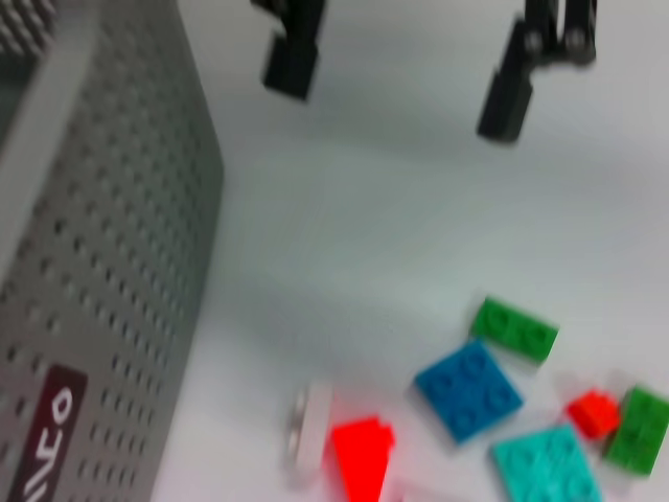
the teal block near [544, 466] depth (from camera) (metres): 0.235
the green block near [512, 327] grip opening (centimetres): 1.7
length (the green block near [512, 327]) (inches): 1.2
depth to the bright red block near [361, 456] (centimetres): 23.5
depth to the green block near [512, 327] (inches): 10.1
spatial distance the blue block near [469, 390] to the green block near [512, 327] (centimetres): 3.2
